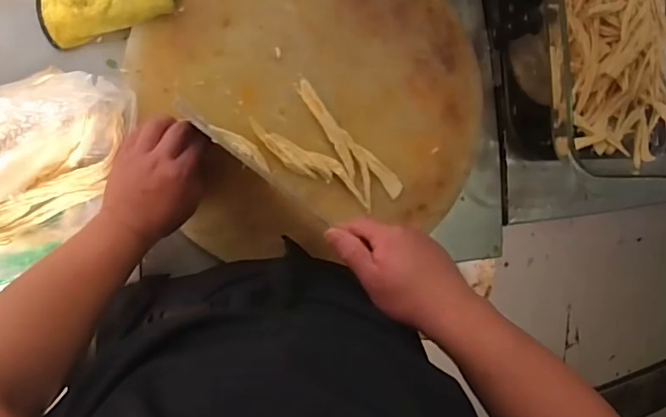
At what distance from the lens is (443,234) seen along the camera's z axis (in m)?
0.64

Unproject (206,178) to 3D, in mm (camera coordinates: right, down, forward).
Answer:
(-137, -32, 556)

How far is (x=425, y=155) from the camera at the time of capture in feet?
2.04

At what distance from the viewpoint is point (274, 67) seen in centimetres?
57.3

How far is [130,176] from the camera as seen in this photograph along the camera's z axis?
18.64 inches

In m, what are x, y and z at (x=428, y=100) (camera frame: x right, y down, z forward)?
(0.119, -0.127, 0.619)

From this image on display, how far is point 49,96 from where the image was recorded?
1.396 ft

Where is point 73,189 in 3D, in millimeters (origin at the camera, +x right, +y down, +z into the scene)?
(-284, -19, 525)

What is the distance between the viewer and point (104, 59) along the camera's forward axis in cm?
54.2

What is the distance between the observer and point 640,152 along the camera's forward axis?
597mm

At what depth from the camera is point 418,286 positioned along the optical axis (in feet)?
1.38

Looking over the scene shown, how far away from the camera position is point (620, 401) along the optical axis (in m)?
1.84

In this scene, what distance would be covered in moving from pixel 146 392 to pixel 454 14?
563 millimetres
